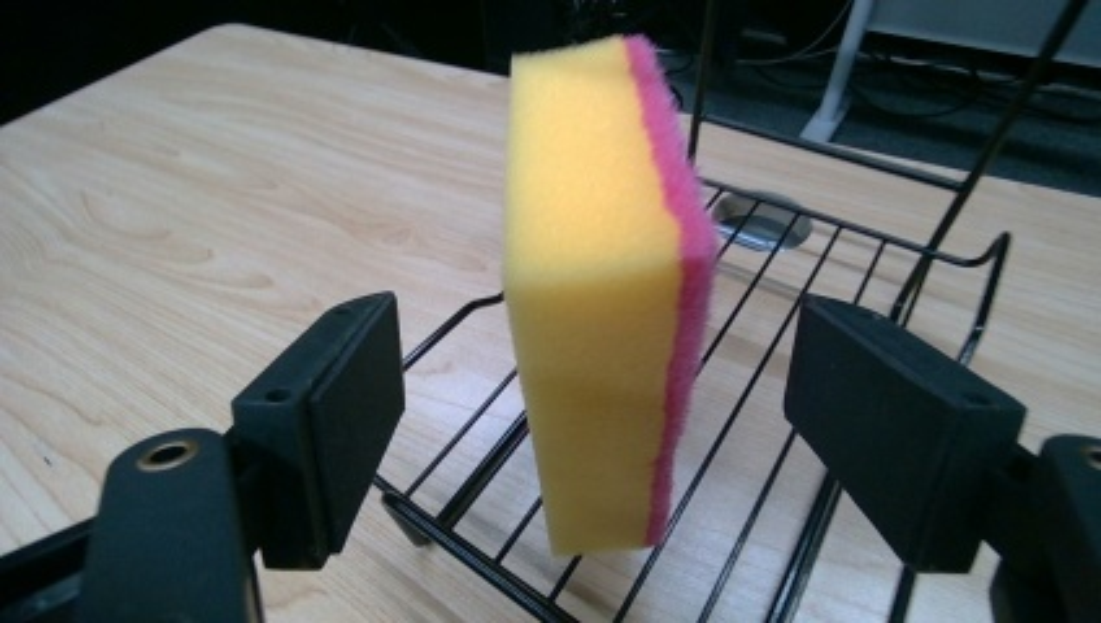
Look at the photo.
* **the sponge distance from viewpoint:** 7.7 cm.
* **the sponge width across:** 2.8 cm.
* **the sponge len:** 12.1 cm.
